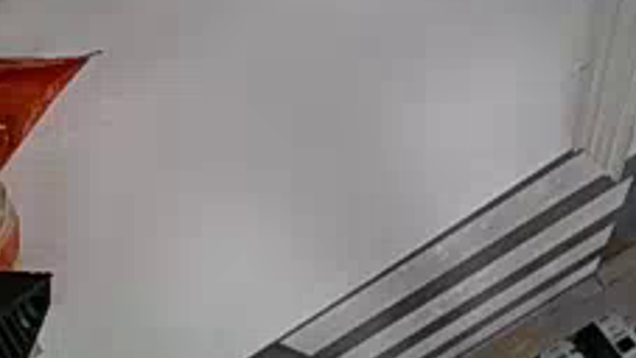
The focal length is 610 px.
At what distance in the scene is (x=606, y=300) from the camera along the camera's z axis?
6620 mm

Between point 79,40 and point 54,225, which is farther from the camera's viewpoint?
point 54,225

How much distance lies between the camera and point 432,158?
0.443 m

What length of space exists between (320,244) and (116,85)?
253 millimetres

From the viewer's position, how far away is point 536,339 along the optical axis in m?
7.126

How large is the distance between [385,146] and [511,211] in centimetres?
305.6

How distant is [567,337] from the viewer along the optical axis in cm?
782.1

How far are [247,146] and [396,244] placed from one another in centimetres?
25.4

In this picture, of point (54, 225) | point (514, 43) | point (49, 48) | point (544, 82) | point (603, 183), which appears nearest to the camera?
point (49, 48)

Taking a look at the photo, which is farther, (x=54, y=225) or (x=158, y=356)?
(x=158, y=356)

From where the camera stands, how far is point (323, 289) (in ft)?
1.785

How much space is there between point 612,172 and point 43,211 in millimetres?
472

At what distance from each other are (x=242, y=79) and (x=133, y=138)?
0.189 feet

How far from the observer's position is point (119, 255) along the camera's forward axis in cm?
34.7

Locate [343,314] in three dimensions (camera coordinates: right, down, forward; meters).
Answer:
(0.123, 0.715, 3.335)

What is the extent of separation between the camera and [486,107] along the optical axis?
0.420 meters

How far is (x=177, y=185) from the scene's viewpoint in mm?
322

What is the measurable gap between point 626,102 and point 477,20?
0.182 m

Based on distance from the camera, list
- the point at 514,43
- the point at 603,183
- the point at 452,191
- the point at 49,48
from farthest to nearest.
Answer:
the point at 603,183
the point at 452,191
the point at 514,43
the point at 49,48

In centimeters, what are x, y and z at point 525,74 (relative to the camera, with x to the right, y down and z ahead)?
(13.6, -7.1, 41.1)

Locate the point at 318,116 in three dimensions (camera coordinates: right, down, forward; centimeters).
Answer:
(-0.1, -3.5, 33.3)

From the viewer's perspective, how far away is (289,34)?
27.3 centimetres
